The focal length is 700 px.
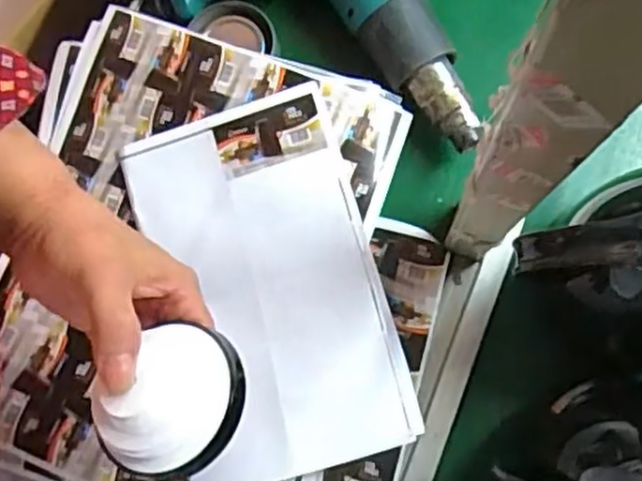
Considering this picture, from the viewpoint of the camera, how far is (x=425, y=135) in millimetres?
545

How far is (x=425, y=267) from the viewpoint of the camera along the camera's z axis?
0.54m

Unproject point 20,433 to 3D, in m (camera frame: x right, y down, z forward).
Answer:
(-0.211, 0.133, 0.536)

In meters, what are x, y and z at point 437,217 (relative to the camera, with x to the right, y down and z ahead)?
(0.093, -0.019, 0.552)

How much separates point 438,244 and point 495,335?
81 millimetres

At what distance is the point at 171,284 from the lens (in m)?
0.40

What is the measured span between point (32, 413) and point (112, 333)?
0.769 ft

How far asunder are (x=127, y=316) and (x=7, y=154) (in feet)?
0.36

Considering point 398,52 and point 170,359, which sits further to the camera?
point 398,52

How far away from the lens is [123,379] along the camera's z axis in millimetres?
350

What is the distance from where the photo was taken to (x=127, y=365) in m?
0.35

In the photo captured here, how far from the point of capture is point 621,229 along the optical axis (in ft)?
1.13

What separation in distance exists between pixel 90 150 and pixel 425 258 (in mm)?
273

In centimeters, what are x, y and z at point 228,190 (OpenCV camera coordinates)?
(-6.7, -3.8, 52.2)

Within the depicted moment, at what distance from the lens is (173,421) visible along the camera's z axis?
355 mm

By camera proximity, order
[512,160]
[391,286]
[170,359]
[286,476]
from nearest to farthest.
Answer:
[512,160] → [170,359] → [286,476] → [391,286]

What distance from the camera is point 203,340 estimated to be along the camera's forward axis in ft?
1.27

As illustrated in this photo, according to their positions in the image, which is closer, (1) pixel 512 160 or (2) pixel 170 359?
(1) pixel 512 160

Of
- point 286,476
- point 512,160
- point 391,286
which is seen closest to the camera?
point 512,160

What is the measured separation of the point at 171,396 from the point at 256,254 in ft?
0.57

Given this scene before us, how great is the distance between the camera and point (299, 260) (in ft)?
1.69

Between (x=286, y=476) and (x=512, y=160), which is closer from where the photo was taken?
(x=512, y=160)
